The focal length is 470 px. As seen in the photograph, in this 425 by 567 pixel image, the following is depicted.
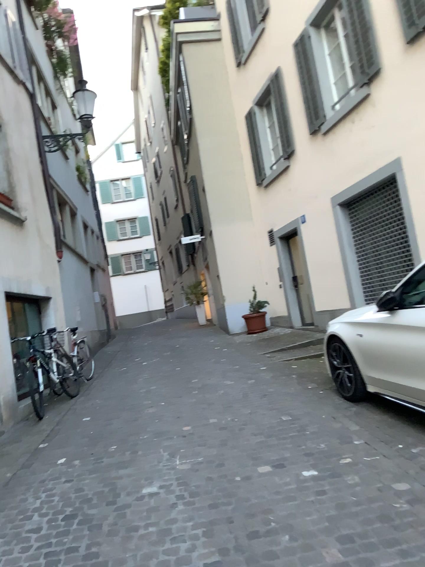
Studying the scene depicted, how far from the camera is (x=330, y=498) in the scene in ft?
9.04

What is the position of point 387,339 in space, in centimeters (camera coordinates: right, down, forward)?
(137, 48, 364)

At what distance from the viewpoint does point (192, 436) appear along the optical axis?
4.19 meters

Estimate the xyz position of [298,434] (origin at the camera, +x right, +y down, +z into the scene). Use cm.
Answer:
(72, 129, 387)

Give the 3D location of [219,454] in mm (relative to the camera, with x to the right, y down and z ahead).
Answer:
(60, 1386, 3678)

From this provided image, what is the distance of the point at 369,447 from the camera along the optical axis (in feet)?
11.2

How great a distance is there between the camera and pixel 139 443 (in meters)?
4.19

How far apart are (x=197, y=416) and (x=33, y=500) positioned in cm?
186

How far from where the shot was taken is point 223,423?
4445mm

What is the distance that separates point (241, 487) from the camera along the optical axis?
3047mm

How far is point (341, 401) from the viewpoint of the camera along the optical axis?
4.58 metres

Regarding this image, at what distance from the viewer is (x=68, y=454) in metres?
4.14

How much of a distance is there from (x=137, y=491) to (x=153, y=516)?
1.29 feet

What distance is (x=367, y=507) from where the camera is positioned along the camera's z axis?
2.61 m
